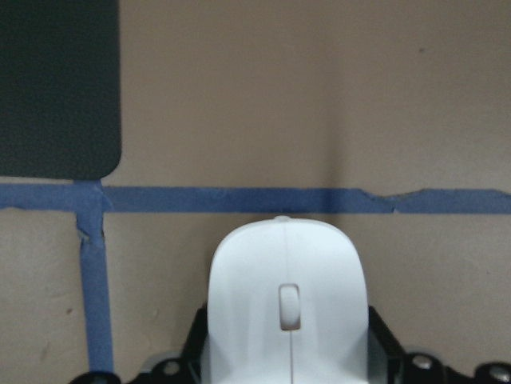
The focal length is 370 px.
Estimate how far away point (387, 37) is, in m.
0.130
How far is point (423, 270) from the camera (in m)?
0.148
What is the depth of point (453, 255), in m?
0.148
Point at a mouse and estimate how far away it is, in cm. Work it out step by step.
Pixel: (288, 322)
Edges: (207, 300), (366, 300)
Size in the image = 366 - 207 = 159 px
True size ~ 5.6 cm
Depth = focal length * true size / size in the image = 370 * 5.6 / 159 = 13.0 cm
